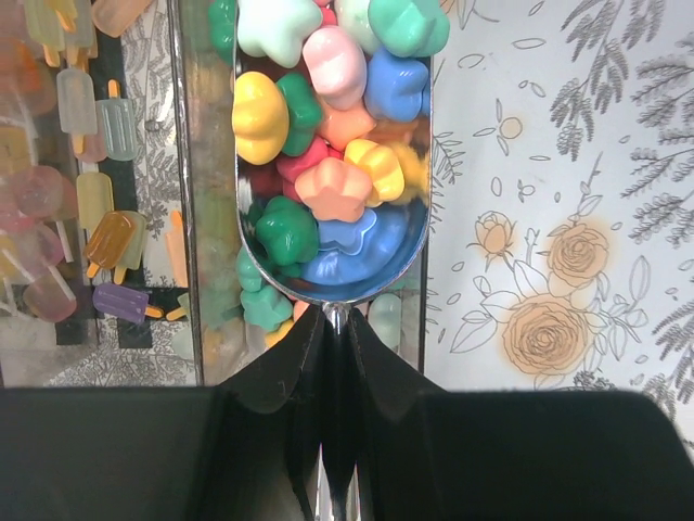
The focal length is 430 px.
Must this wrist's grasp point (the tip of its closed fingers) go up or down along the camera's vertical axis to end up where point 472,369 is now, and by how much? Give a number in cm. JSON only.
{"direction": "down", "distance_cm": 3.3}

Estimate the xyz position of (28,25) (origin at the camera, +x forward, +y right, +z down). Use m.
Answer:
(0.181, -0.133, -0.103)

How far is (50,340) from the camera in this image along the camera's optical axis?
22.0 centimetres

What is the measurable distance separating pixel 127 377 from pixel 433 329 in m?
0.159

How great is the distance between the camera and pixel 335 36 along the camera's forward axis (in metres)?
0.118

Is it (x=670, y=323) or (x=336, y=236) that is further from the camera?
(x=670, y=323)

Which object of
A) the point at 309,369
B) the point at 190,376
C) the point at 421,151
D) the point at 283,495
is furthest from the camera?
the point at 190,376

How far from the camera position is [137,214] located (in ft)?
0.662

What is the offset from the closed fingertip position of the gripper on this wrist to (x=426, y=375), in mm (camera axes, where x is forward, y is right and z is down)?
(59, 45, 36)

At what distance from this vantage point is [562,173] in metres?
0.187

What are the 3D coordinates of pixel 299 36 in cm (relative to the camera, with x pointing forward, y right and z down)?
(11.9, -1.1, -6.4)

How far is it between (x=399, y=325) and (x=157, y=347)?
12.3cm

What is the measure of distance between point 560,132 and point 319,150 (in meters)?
0.117

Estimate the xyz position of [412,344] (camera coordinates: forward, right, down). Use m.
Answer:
(0.203, 0.035, 0.038)

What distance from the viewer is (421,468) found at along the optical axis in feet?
0.132

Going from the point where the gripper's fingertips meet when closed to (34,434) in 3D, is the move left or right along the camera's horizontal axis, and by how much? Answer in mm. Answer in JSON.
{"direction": "left", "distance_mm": 22}

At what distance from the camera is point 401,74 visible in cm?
12.0

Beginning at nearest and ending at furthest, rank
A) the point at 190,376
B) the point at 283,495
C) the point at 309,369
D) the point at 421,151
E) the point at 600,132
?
the point at 283,495, the point at 309,369, the point at 421,151, the point at 600,132, the point at 190,376

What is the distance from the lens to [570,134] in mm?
183

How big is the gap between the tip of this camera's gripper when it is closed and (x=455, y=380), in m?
0.092

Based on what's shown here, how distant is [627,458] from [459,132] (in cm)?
17.5

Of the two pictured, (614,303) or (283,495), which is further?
(614,303)

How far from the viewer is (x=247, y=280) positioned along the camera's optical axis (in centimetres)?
18.4

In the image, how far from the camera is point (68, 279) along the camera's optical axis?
21.0 cm

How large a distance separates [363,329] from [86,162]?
0.160 metres

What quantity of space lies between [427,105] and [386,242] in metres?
0.042
